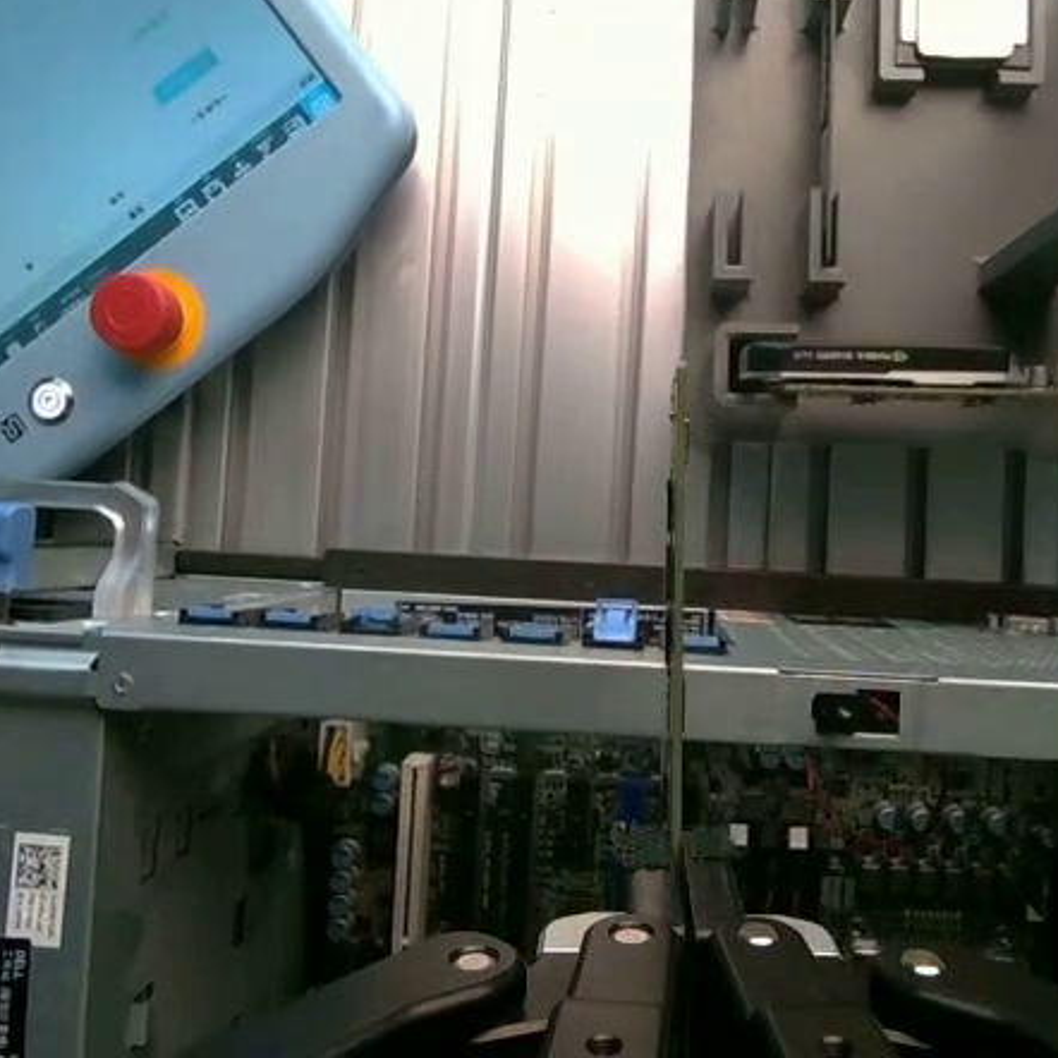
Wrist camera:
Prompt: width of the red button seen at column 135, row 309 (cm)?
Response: I'd estimate 3.1cm.

